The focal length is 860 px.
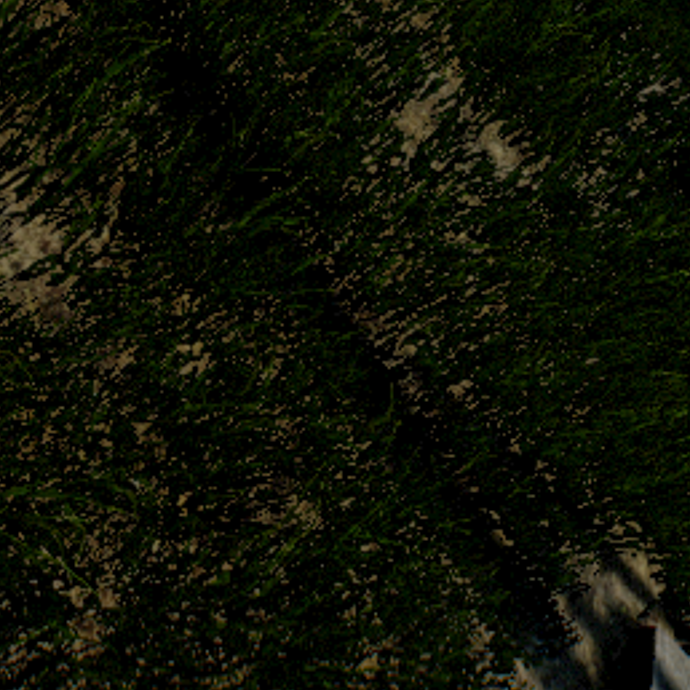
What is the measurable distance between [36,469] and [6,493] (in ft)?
1.58

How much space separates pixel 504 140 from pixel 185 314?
11.1 ft

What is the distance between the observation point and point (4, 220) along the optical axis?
346 cm

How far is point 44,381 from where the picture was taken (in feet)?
10.0

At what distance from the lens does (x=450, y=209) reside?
5072 millimetres

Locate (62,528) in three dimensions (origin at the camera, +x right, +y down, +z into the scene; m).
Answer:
(-0.97, 0.59, 3.11)

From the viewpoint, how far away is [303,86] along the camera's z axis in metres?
4.81

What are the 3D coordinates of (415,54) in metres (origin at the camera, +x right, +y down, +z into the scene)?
(0.43, -1.80, 5.01)

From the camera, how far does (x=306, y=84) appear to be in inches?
184

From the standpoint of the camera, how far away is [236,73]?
14.5 feet

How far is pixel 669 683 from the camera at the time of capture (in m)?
4.89

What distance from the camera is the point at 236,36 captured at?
434cm

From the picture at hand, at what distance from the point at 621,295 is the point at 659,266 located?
1.46 ft

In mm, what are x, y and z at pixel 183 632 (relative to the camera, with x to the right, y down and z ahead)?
(-570, 961, 3251)

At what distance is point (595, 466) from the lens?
16.2ft
